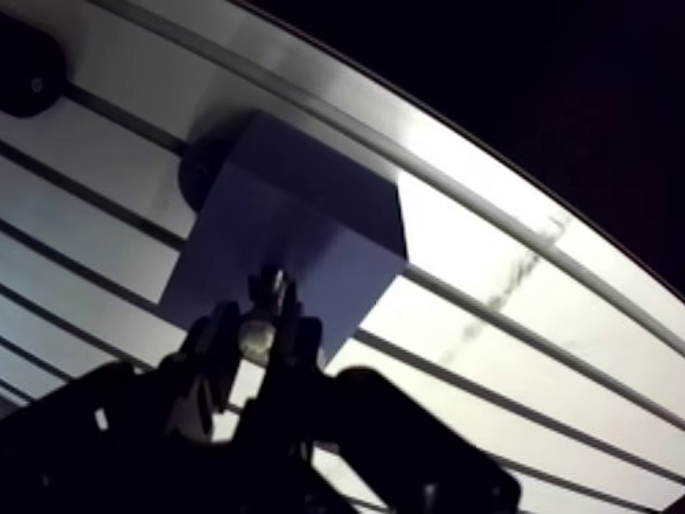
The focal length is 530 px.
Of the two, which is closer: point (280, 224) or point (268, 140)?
point (280, 224)

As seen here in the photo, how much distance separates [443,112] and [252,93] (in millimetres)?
88

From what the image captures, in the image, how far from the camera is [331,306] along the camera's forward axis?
0.652 feet

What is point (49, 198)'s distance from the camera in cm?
25.8

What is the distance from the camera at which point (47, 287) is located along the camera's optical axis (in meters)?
0.29

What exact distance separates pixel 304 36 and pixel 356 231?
97mm

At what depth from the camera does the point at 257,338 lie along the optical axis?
16.5 centimetres

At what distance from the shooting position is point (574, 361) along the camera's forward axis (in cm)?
30.9

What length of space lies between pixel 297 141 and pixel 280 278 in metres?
0.07

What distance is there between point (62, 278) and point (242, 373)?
12.7cm

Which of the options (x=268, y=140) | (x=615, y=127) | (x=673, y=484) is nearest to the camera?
(x=268, y=140)

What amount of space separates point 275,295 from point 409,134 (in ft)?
0.34

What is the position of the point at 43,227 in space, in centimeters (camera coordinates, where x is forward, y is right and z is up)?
(26.7, -17.3, 1.8)

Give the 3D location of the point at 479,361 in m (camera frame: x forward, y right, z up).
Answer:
(0.303, 0.082, -0.062)

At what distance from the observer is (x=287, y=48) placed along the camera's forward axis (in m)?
0.22

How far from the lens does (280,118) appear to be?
234 millimetres

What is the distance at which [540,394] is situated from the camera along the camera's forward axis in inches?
12.44

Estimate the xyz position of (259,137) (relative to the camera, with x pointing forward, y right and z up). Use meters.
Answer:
(0.205, -0.033, 0.048)

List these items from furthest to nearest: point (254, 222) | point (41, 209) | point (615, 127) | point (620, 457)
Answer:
1. point (620, 457)
2. point (41, 209)
3. point (615, 127)
4. point (254, 222)

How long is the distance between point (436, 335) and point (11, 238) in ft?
0.86

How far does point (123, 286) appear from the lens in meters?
0.29

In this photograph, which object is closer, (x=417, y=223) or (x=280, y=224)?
(x=280, y=224)
